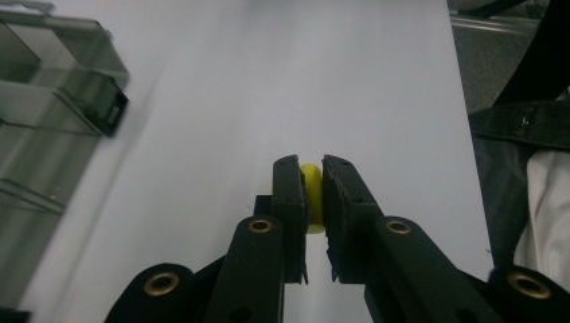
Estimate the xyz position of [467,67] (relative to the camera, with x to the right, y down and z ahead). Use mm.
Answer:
(687, -354, 1094)

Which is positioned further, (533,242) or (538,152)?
(538,152)

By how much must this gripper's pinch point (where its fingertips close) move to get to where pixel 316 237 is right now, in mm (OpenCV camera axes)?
(7, 33, 43)

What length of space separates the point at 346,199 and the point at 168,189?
0.12m

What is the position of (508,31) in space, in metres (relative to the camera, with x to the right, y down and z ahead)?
(0.919, -0.534, 1.189)

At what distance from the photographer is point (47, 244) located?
148 mm

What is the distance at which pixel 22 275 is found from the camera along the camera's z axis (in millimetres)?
136

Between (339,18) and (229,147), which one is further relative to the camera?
(339,18)

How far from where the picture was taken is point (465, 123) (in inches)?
7.59

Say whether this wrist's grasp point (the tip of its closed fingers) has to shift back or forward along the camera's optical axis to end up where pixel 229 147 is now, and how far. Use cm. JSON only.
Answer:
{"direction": "forward", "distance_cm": 6.5}

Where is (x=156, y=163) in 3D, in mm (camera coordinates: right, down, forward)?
(-76, 1, 172)

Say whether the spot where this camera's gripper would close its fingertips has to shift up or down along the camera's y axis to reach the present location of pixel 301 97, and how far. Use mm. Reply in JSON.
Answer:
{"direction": "up", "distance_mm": 51}

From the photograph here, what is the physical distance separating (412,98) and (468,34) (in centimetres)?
126.6

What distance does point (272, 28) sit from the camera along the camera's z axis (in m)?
0.22

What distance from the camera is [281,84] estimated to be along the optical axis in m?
0.20

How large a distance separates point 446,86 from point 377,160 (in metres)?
0.08

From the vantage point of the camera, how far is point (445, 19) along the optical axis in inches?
9.30

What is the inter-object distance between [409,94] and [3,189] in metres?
0.23

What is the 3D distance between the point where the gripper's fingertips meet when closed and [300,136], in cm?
7.4

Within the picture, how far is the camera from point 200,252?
0.15 metres

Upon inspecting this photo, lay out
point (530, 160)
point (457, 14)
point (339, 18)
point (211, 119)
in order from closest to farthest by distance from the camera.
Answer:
point (211, 119) → point (339, 18) → point (530, 160) → point (457, 14)

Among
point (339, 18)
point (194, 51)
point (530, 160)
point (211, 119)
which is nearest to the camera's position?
point (211, 119)

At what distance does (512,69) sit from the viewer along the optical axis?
110.0 centimetres

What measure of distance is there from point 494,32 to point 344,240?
4.890ft

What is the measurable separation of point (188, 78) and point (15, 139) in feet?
0.36

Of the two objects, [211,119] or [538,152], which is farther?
[538,152]

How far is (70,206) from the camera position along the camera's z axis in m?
0.16
